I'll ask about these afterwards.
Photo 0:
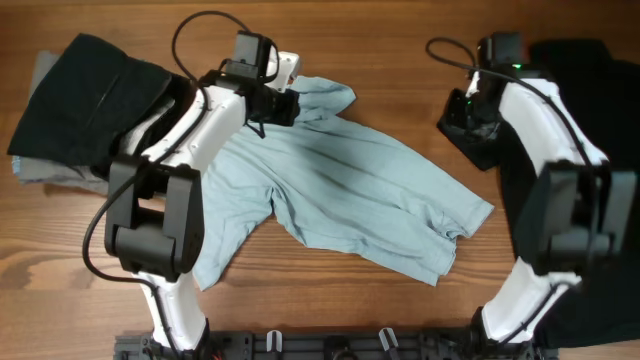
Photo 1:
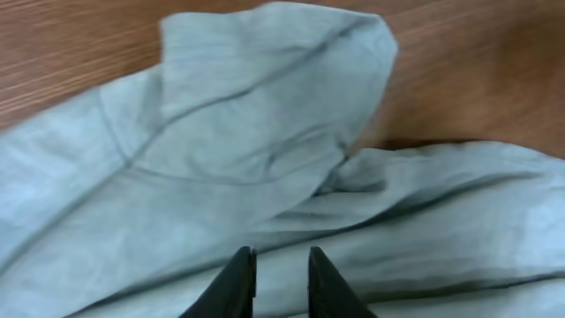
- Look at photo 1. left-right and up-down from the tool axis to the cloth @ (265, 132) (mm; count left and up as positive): [+9, +15]
